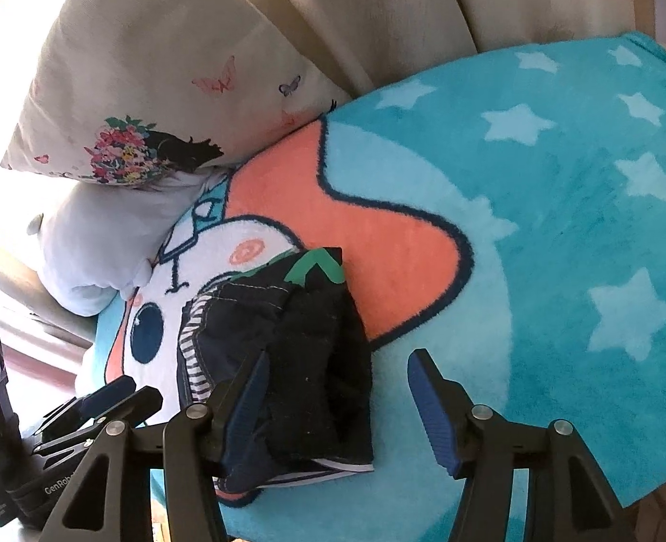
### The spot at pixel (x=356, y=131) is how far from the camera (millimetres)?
253 millimetres.

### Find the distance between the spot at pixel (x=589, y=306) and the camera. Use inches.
4.5 inches.

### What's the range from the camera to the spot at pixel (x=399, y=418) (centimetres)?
14.9 centimetres.

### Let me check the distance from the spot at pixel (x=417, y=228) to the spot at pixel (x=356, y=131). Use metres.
0.124 metres.

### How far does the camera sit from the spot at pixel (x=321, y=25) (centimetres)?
20.9 centimetres.

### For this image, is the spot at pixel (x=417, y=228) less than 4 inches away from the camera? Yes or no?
No.

